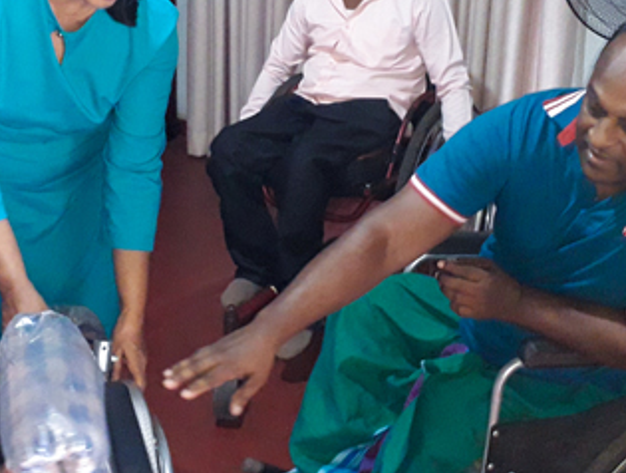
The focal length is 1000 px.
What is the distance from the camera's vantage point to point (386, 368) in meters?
1.81

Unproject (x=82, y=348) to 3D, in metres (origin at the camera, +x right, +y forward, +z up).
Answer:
(-0.27, 1.15, -0.13)

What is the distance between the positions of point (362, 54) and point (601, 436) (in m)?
1.66

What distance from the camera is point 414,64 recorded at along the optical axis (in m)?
2.99

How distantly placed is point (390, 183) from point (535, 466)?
4.22 feet

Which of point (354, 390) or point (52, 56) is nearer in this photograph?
point (52, 56)

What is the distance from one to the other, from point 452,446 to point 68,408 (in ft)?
2.58

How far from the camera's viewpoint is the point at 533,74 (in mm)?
3186

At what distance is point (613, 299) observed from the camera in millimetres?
1716

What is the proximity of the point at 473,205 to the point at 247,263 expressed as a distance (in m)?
1.29

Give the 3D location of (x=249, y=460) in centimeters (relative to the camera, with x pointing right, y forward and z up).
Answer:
(-14, 216, -47)

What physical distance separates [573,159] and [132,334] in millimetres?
763

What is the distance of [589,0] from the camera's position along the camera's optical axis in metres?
2.39

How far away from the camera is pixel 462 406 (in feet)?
5.45

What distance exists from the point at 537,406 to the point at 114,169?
2.63ft

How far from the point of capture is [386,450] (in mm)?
1633

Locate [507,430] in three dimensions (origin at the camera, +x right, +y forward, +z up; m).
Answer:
(0.29, 1.57, -0.29)

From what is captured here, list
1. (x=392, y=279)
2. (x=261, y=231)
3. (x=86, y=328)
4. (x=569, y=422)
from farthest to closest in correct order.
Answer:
(x=261, y=231)
(x=392, y=279)
(x=569, y=422)
(x=86, y=328)

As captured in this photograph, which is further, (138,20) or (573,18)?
(573,18)

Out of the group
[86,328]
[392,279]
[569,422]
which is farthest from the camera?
[392,279]

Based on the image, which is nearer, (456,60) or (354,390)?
(354,390)

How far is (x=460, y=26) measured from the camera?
3.35m

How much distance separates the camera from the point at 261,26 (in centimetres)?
390
